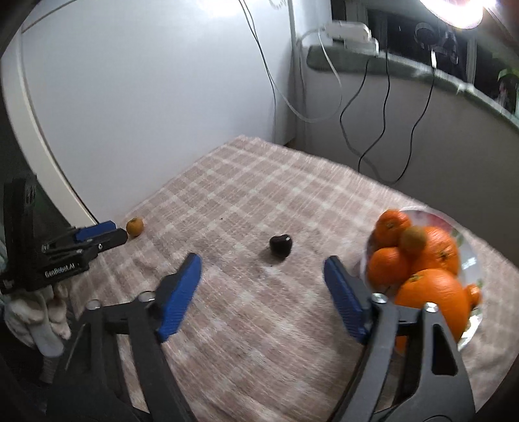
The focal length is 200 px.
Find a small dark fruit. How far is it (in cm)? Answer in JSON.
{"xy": [280, 245], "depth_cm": 20.5}
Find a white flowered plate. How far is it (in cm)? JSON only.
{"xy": [422, 216], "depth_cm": 18.6}
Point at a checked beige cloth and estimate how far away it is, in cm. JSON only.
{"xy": [262, 346], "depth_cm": 14.5}
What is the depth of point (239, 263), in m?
0.213
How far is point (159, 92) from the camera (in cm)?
26.9
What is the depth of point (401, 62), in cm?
29.0
